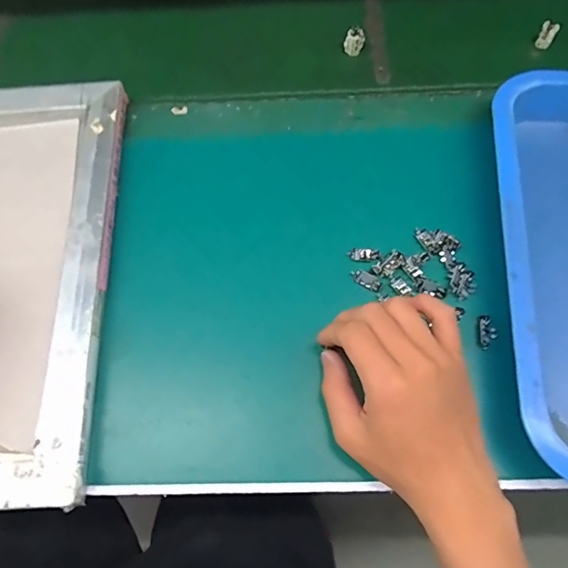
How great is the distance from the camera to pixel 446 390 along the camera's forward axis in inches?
11.17

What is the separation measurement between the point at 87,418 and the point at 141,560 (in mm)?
225

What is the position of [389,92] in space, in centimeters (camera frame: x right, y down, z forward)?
(10.4, -19.0, 46.3)

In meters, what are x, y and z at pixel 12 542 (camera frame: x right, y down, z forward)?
(-0.268, 0.255, 0.462)

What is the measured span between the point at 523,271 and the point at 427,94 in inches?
8.46

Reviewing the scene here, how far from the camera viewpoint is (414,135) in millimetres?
434

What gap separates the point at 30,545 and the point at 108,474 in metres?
0.215

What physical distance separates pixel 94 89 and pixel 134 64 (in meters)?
0.096

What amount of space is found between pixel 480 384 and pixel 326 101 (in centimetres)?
29.5

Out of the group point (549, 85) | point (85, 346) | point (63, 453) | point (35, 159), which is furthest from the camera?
point (35, 159)

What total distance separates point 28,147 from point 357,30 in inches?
13.45

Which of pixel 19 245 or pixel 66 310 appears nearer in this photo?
pixel 66 310

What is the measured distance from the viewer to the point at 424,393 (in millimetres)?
270

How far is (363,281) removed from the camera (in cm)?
37.6

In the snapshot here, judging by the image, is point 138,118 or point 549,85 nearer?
point 549,85

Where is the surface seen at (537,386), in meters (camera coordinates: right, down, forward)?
(0.165, 0.067, 0.304)

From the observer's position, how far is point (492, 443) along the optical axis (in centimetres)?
34.5

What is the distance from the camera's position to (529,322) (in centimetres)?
32.2

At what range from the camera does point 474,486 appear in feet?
0.911

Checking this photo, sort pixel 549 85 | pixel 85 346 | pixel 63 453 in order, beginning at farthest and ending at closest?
1. pixel 549 85
2. pixel 85 346
3. pixel 63 453

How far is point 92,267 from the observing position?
0.371 m

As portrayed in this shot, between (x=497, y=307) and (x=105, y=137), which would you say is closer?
(x=497, y=307)

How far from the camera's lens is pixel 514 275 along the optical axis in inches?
13.21
